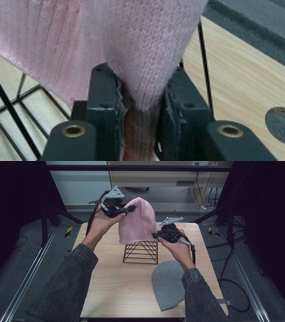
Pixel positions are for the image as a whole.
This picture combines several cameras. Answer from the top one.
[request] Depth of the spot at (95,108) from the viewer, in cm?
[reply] About 7.7cm.
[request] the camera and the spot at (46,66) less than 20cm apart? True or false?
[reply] True.
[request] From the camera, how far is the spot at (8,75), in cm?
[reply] About 33.6cm.
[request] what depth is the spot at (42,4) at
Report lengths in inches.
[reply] About 5.0in.
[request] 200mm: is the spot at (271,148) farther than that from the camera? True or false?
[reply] True.
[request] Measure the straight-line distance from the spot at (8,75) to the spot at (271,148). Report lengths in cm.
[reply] About 31.3cm.
